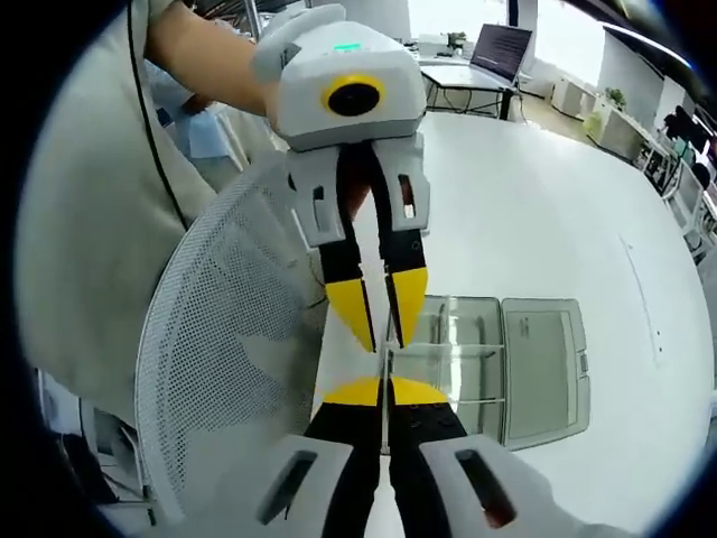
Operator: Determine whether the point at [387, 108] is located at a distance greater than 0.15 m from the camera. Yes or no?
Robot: No.
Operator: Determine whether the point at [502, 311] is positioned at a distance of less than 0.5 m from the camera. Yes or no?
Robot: Yes.
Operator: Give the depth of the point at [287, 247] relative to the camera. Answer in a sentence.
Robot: The camera is 0.292 m from the point at [287, 247].
